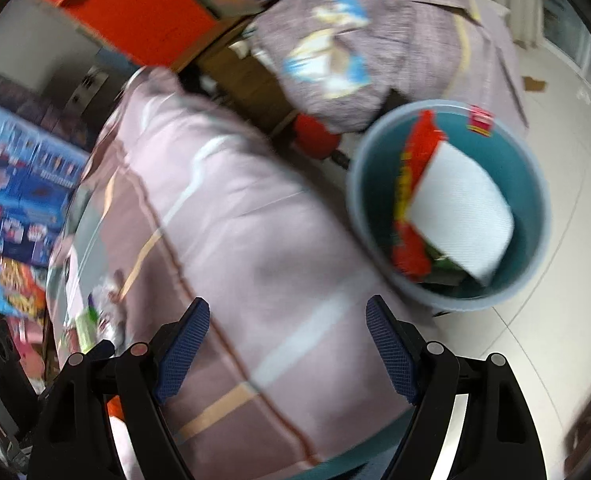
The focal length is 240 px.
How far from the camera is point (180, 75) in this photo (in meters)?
0.389

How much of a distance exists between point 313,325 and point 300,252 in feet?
0.174

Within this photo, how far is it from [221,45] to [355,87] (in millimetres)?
369

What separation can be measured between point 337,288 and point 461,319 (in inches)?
21.50

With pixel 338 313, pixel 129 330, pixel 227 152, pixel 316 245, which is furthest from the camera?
pixel 129 330

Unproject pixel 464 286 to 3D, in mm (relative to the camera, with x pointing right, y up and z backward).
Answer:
(188, -52, -220)

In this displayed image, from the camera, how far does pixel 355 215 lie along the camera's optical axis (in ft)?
0.745

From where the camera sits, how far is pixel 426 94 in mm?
229

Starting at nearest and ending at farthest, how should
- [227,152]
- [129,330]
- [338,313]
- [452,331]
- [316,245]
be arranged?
[338,313], [316,245], [227,152], [129,330], [452,331]

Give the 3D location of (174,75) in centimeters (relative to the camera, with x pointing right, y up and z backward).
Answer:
(-23.8, 32.9, -35.9)

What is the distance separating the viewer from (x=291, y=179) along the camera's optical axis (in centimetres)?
21.5

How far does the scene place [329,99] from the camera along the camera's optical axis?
0.256m

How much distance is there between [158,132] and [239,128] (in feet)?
0.380

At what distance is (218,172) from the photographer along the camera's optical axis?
216 mm

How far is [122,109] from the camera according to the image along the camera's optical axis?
0.348 metres

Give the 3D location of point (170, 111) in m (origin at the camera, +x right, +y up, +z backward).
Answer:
(-0.168, 0.174, -0.264)

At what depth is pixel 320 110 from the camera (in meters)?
0.273

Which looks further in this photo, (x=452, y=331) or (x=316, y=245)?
(x=452, y=331)

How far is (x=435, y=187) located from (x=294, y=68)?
24.0 centimetres

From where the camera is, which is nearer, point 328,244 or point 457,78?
point 328,244

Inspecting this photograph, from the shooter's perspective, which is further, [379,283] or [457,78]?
[457,78]

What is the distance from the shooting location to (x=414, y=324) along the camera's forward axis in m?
0.170

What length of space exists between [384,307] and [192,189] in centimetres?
22.8
